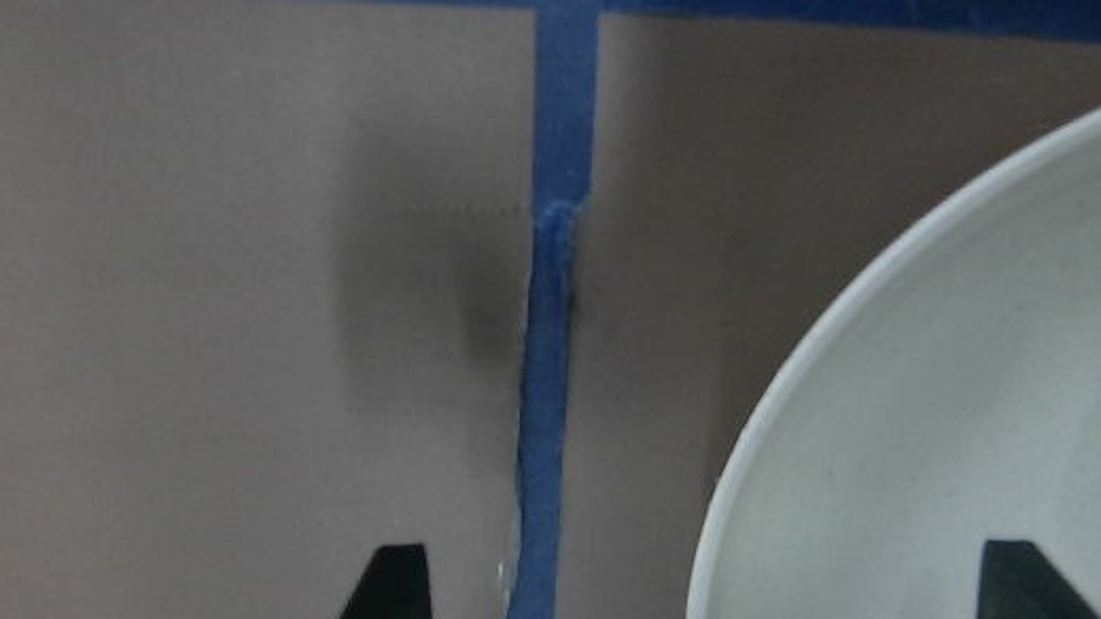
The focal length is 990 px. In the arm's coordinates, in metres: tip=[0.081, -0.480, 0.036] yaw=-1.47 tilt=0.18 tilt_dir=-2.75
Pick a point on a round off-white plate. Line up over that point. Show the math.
Round off-white plate: pixel (985, 391)
Going straight down, the gripper lands at: (686, 470)
Gap right in the image ~ 0.057 m
Gap up in the image ~ 0.013 m
Image right, in the arm's axes = (cos(yaw), sin(yaw)) = (cos(-1.47), sin(-1.47)) = (0.101, -0.995)
Image up, in the arm's axes = (-sin(yaw), cos(yaw)) = (0.995, 0.101)
Move = gap right * image right + gap up * image up = 0.057 * (0.101, -0.995) + 0.013 * (0.995, 0.101) = (0.019, -0.055) m
Target = tip + move = (0.081, -0.480) + (0.019, -0.055) = (0.100, -0.535) m
Distance to move = sqrt(0.019**2 + (-0.055)**2) = 0.058 m
Already lined up (within 0.02 m)? 0.058 >= 0.02, so no
